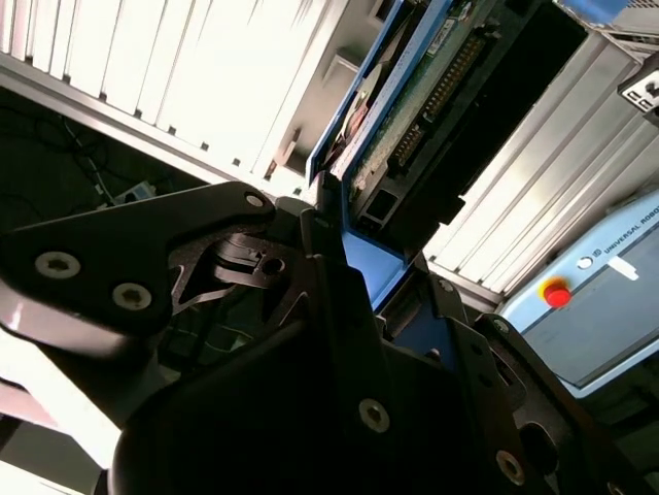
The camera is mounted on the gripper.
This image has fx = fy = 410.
point-to-point distance point (308, 317)–the red button at (556, 295)	51 cm
the red button at (556, 295) distance from viewpoint	50 cm
camera range to point (39, 118)	129 cm
